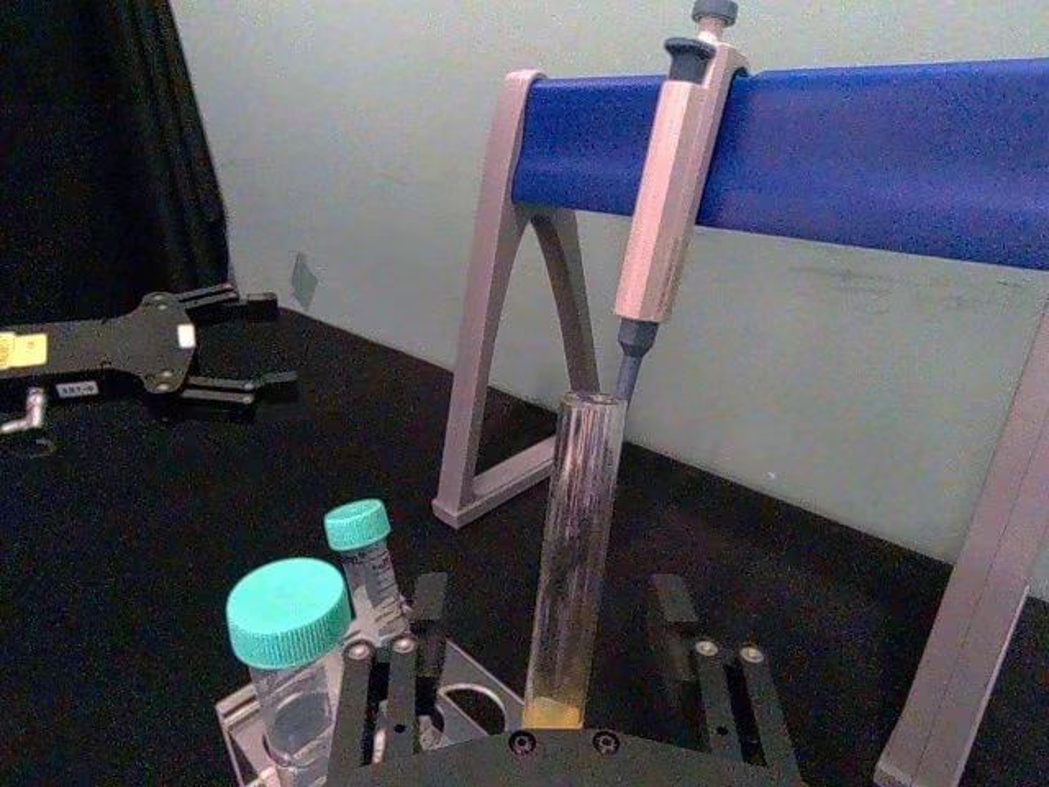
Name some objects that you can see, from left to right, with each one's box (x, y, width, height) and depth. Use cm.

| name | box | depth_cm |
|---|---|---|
| teal capped centrifuge tube | [226, 557, 126, 230] | 17.8 |
| teal capped centrifuge tube | [325, 500, 85, 148] | 21.9 |
| pipette | [615, 0, 132, 402] | 26.5 |

